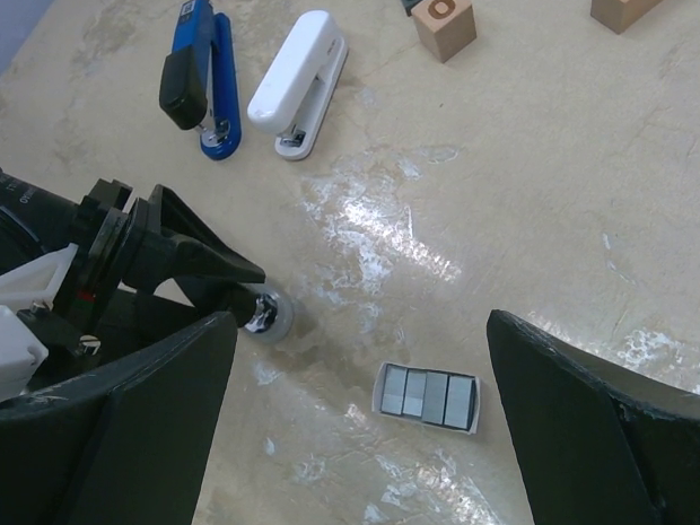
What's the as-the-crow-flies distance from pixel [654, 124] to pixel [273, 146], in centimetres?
About 25.7 centimetres
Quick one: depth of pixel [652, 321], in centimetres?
About 22.1 centimetres
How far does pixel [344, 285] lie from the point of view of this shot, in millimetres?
About 295 millimetres
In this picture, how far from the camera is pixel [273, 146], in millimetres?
About 353 millimetres
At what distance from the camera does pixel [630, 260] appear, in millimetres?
About 232 millimetres
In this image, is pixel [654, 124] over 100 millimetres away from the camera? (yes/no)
Yes
